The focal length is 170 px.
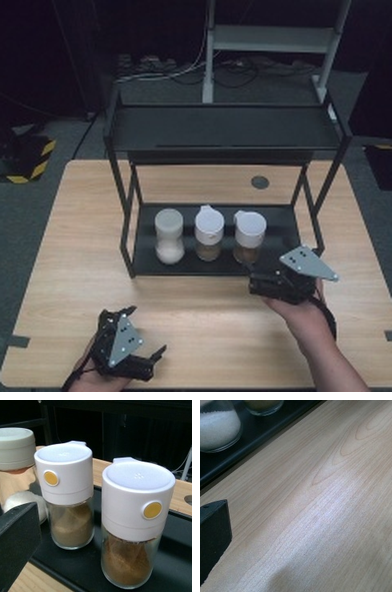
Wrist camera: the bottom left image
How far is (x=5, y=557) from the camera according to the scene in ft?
0.216

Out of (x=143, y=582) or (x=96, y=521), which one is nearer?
(x=143, y=582)

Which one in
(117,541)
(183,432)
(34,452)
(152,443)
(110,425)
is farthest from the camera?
(152,443)

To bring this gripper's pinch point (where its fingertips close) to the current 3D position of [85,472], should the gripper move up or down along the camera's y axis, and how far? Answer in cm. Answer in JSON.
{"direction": "up", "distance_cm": 3.1}

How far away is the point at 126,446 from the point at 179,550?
5.333 ft

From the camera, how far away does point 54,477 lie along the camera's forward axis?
6.63 inches

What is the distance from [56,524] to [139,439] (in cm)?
198.9

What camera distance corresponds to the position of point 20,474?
0.732 ft

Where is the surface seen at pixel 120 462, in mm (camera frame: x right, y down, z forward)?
(23, -31, 164)

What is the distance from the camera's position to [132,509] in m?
0.127

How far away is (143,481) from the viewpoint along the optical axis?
0.440 feet

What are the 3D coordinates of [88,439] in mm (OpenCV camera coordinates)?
(-59, -454, 1407)

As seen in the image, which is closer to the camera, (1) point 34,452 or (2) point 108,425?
(1) point 34,452

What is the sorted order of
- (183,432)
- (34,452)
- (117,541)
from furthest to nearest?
(183,432) → (34,452) → (117,541)

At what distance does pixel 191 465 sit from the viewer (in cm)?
177.7

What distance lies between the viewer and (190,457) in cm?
156.0

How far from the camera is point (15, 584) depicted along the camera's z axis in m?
0.209

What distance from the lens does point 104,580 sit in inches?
7.95

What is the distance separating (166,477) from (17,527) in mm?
113

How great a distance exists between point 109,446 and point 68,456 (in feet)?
4.459

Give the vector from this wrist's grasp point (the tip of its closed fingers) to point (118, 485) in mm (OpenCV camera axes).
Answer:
(0, -14, 17)

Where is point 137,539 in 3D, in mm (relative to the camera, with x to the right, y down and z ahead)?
(35, 36, 142)

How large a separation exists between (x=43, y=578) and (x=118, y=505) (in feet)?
0.487

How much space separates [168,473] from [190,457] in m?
1.671

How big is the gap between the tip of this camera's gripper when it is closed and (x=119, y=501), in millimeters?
19

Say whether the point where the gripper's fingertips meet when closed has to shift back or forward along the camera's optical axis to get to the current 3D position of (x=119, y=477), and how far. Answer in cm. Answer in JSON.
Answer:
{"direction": "forward", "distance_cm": 2.7}

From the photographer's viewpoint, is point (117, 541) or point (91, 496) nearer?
point (117, 541)
